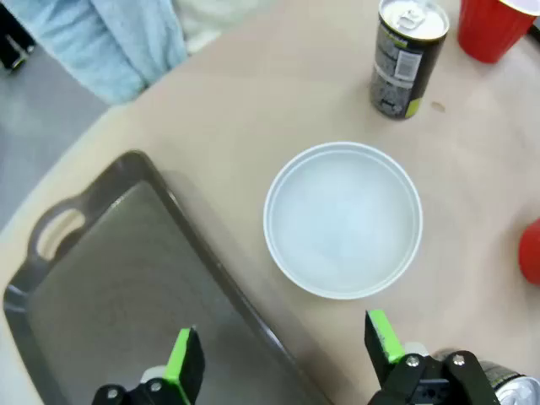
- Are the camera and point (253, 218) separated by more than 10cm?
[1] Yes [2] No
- 1
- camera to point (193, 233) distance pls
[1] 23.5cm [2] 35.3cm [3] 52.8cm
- 1
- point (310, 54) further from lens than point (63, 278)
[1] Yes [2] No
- 1
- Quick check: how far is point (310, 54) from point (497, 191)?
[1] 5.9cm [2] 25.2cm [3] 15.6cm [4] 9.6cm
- 2
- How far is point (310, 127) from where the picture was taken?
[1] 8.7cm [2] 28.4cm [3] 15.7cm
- 2
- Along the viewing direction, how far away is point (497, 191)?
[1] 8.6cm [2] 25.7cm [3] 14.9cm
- 2
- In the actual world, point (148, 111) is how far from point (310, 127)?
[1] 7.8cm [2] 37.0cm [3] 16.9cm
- 3
